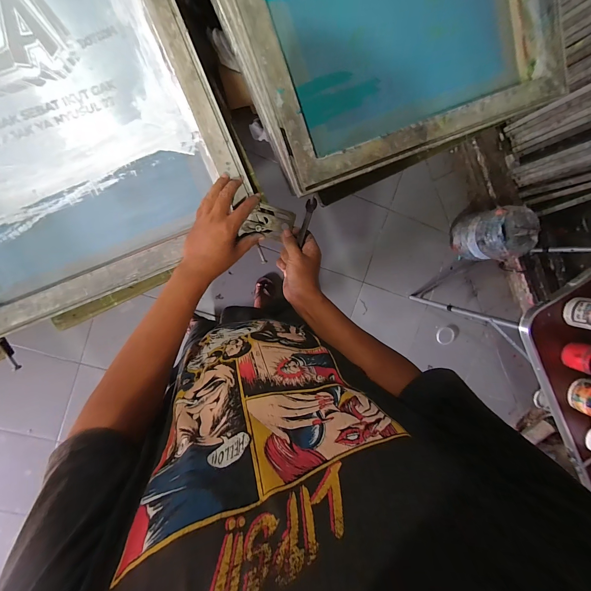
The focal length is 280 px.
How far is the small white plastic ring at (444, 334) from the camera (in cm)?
160.2
